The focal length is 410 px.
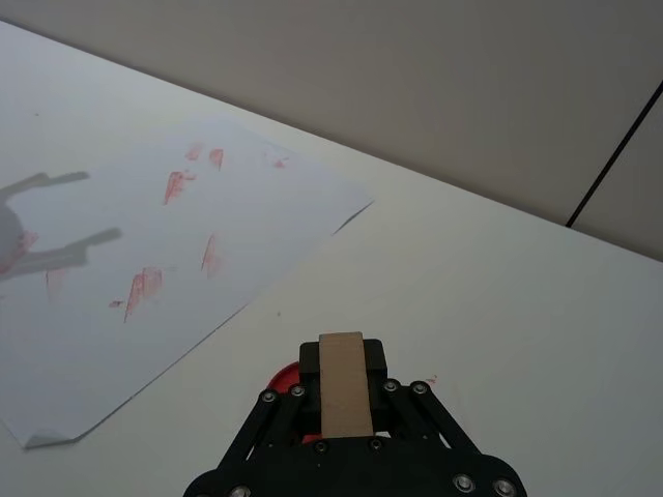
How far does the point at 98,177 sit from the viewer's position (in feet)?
1.144

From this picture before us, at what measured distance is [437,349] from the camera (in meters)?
0.263

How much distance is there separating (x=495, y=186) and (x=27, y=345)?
37.6 cm

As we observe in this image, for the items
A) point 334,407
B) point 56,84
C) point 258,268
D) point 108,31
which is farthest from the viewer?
point 108,31

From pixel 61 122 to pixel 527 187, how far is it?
0.451m

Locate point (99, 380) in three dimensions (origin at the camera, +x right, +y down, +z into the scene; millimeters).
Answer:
(-129, 74, 226)

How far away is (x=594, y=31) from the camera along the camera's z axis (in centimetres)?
27.7

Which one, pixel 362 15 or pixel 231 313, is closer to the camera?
pixel 231 313

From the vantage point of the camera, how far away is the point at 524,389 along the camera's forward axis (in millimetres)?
247

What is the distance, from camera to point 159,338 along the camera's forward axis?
0.248 metres

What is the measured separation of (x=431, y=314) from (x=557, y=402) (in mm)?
91

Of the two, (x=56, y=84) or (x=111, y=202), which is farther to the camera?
(x=56, y=84)

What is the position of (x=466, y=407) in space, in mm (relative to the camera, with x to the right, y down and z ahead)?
(79, 93, 237)

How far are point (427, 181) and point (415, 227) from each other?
0.222 ft

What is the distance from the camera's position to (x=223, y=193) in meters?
0.350

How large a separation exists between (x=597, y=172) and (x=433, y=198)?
13.0cm

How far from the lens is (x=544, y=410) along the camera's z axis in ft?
0.786

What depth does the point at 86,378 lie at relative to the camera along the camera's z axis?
8.89 inches

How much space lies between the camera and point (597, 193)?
0.336 meters

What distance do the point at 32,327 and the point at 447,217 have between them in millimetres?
309

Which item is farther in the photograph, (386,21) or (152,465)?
(386,21)

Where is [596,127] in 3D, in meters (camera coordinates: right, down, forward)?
(0.203, -0.093, 0.309)

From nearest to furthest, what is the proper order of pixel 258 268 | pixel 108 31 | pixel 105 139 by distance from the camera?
1. pixel 258 268
2. pixel 105 139
3. pixel 108 31
